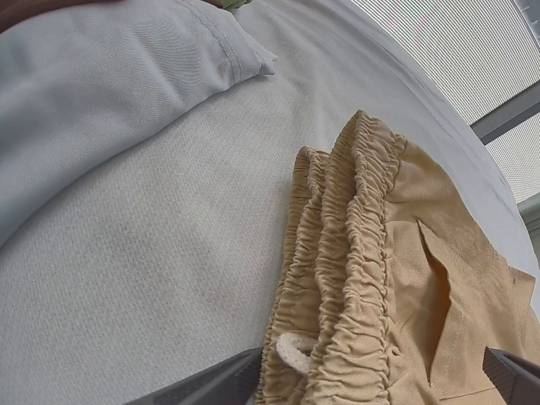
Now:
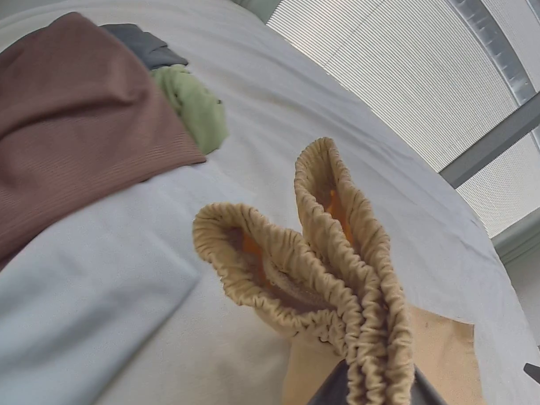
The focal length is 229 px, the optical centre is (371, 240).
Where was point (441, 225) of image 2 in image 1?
[474, 169]
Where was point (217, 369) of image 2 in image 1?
[175, 243]
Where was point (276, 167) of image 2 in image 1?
[303, 48]
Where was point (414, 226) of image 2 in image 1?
[450, 157]
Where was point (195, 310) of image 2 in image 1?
[163, 151]
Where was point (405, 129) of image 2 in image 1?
[434, 77]
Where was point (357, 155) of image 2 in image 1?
[390, 73]
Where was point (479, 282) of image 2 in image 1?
[509, 237]
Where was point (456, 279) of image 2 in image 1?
[492, 224]
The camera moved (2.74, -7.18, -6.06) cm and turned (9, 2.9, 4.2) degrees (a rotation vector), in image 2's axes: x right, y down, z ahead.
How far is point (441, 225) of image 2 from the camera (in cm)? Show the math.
In image 1: (474, 169)
Lens distortion: too large to triangulate
Depth by eye ≈ 67.5 cm
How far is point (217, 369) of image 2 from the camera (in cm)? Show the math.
In image 1: (175, 243)
Lens distortion: too large to triangulate
Depth by eye ≈ 12.8 cm
